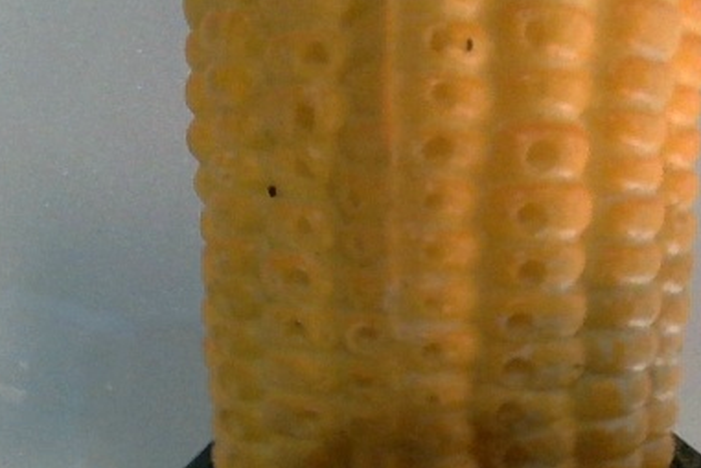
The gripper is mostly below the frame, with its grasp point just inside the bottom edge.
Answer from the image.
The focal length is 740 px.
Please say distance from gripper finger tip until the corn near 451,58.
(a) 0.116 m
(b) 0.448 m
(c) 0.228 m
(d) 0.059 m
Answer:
(d) 0.059 m
